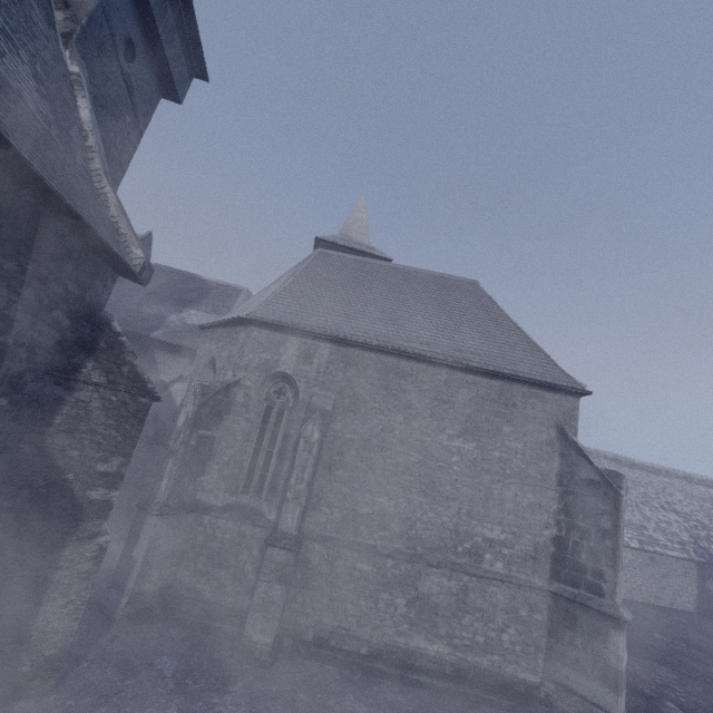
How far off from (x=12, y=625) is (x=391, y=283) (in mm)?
12507

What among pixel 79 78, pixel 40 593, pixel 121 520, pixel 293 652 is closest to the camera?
pixel 40 593

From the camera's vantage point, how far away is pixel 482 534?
9273 millimetres

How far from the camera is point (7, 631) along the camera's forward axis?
211 inches

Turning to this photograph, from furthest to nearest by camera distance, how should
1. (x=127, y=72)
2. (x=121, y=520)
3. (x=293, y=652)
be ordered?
(x=121, y=520), (x=127, y=72), (x=293, y=652)

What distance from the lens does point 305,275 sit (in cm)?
1323

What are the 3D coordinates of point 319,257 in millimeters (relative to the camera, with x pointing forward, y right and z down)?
(14312, -1498, -3958)

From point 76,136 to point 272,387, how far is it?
6904mm

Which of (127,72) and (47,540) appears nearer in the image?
(47,540)

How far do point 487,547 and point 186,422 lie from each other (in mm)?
8314

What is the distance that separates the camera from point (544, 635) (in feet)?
28.2

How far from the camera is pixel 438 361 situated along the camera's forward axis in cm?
1026

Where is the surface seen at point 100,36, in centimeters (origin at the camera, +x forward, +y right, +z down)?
(796, -571, -715)

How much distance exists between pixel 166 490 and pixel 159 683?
11.6 feet

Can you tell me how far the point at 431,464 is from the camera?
9.72 metres

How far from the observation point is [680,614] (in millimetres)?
19766

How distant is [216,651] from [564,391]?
10669 mm

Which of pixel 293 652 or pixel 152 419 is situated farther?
pixel 152 419

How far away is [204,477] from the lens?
9445 mm

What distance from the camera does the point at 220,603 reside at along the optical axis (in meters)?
8.70

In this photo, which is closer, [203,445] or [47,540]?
[47,540]

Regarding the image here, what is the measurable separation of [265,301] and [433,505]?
8022 millimetres

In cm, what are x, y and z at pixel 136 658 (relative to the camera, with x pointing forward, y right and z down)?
(685, -423, 581)
